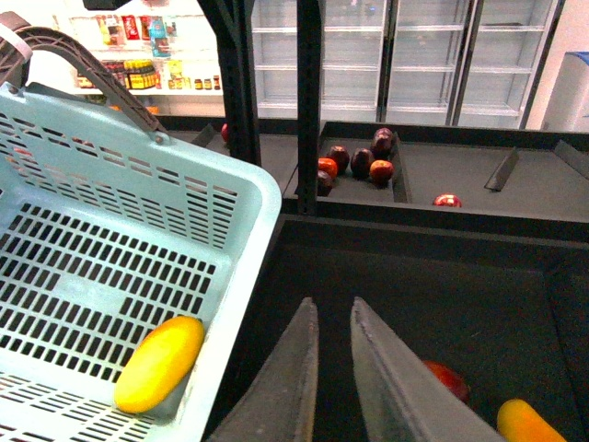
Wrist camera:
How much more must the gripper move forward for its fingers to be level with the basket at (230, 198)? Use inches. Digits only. 10.1
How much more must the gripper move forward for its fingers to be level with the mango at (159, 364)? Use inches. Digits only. 7.0
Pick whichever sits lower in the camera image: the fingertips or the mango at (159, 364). The mango at (159, 364)
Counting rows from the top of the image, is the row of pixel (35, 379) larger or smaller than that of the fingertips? Larger
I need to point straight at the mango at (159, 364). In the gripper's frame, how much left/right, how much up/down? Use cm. left: 14.9, down: 24.4
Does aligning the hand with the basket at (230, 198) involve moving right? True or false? False
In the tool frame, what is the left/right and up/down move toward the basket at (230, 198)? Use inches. left: 2.9, down: 3.6
